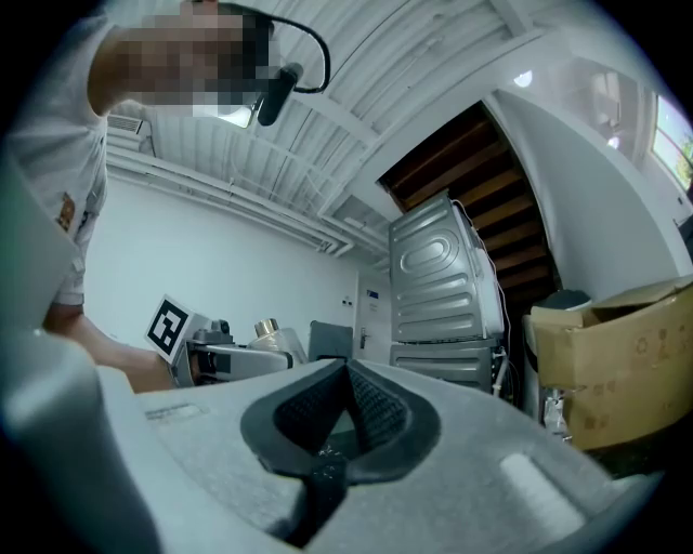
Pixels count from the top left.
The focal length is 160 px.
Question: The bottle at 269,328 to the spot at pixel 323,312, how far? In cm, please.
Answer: About 216.3 centimeters.

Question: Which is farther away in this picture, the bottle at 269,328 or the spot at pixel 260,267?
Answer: The spot at pixel 260,267 is the more distant one.

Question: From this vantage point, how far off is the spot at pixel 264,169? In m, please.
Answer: Approximately 1.644 meters.

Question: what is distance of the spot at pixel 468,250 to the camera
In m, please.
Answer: 0.671 meters.

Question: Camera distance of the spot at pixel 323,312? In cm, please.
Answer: Depth: 228.0 centimeters.

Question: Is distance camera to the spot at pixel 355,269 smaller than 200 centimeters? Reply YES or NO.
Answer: NO

